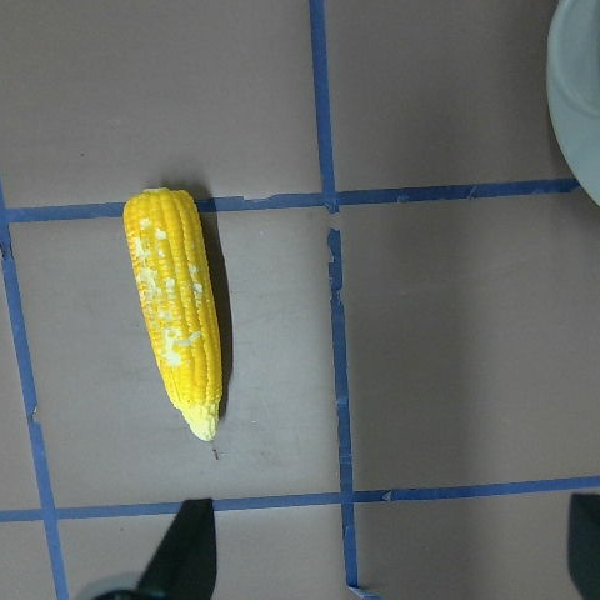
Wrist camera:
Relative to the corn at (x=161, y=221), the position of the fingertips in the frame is lower.
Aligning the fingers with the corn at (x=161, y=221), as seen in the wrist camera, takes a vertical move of 0.08 m up.
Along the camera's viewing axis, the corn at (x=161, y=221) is 0.38 m out.
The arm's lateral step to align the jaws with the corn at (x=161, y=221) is 0.13 m to the left.
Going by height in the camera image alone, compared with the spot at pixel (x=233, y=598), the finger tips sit higher.
